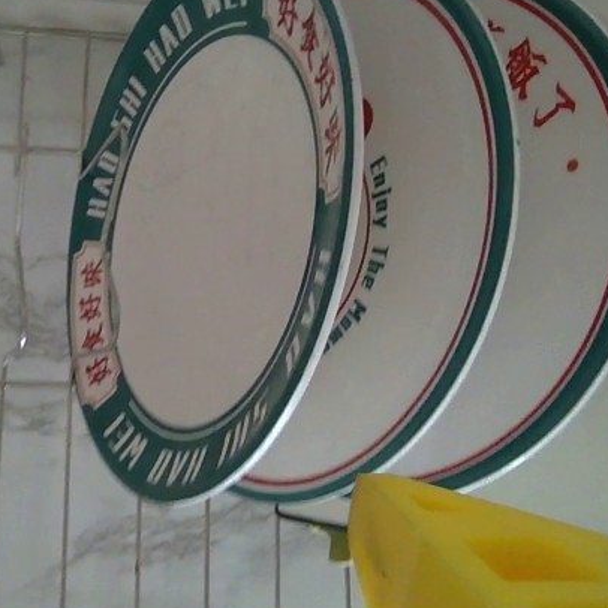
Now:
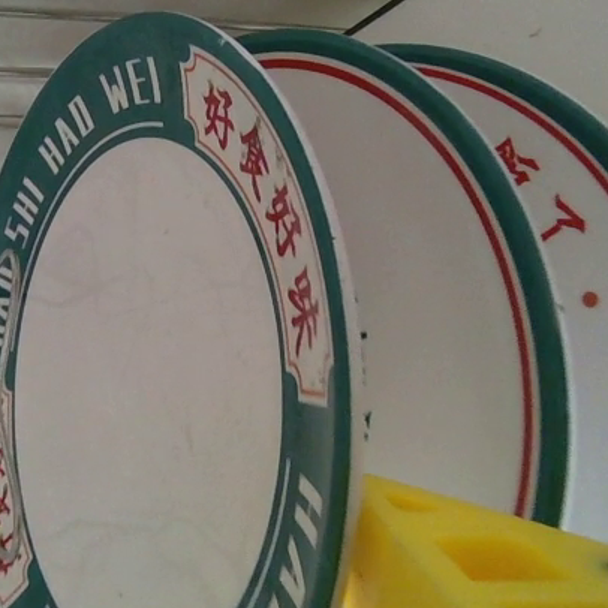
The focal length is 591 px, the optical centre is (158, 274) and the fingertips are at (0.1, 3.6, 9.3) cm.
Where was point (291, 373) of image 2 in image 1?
[322, 187]
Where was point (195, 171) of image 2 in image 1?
[268, 57]
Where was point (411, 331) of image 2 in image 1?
[422, 183]
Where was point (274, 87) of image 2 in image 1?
out of view
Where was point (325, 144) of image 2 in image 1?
[375, 40]
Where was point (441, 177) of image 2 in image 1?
[453, 59]
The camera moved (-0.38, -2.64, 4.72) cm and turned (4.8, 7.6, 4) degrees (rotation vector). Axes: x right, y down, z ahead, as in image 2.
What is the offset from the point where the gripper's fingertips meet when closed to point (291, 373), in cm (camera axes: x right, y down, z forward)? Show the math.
Same point in image 1: (322, 187)
Lens distortion: small
Without the rotation = (322, 187) rotated by (-4.8, -7.6, -4) degrees = (235, 231)
Disparity in y = 231 - 373 = -142 px
Pixels from centre = 231 - 274 = -43 px
Depth = (focal length * move down - pixels from centre * move ahead) / disparity = (591 * (-2.64) - (-43) * 4.72) / (-142) = (-1560.24 - (-202.96)) / (-142) = -1357.28 / (-142) = 9.6 cm
Right of the camera = (x - centre x) * depth / focal length = (291 - 158) * 9.6 / 591 = 2.2 cm
Down from the camera = (y - centre y) * depth / focal length = (373 - 274) * 9.6 / 591 = 1.6 cm
Offset = (right, down, depth) - fingertips = (2.2, 1.6, 9.6) - (0.1, 3.6, 9.3) = (2.1, -2.0, 0.3) cm
Between the fingers? maybe
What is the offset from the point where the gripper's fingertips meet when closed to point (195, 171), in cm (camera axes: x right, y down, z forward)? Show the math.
Same point in image 1: (268, 57)
Lens distortion: small
Without the rotation = (268, 57) rotated by (-4.8, -7.6, -4) degrees = (174, 110)
Disparity in y = 110 - 171 = -61 px
Pixels from centre = 110 - 274 = -164 px
Depth = (focal length * move down - pixels from centre * move ahead) / disparity = (591 * (-2.64) - (-164) * 4.72) / (-61) = (-1560.24 - (-774.08)) / (-61) = -786.16 / (-61) = 12.9 cm
Right of the camera = (x - centre x) * depth / focal length = (195 - 158) * 12.9 / 591 = 0.8 cm
Down from the camera = (y - centre y) * depth / focal length = (171 - 274) * 12.9 / 591 = -2.2 cm
Offset = (right, down, depth) - fingertips = (0.8, -2.2, 12.9) - (0.1, 3.6, 9.3) = (0.7, -5.8, 3.6) cm
Between the fingers? no
